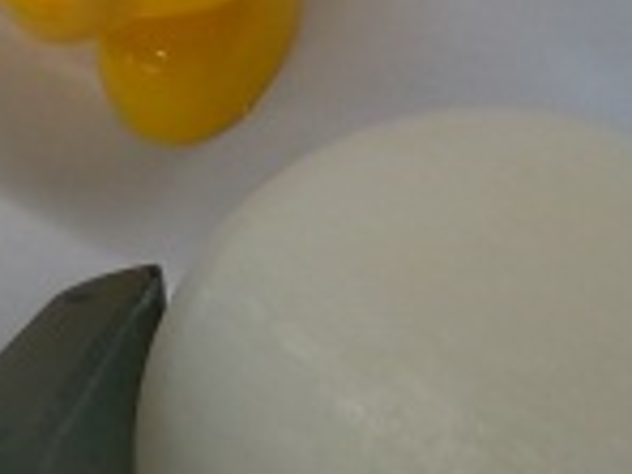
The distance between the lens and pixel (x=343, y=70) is 17 centimetres.
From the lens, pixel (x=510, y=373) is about 7 centimetres away.
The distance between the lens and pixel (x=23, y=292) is 16 centimetres.
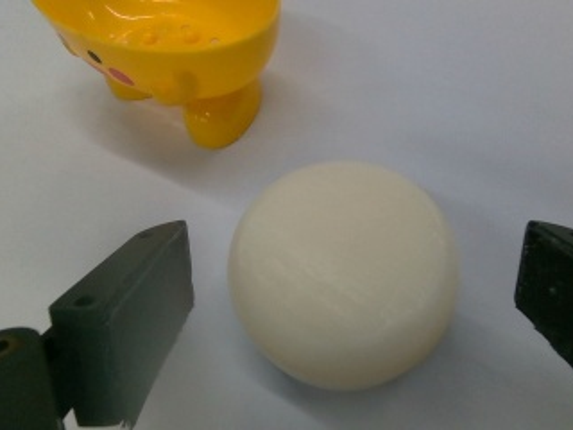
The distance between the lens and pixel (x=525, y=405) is 11 centimetres.
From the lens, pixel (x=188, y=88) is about 15 centimetres away.
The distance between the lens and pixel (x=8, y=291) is 16 centimetres.
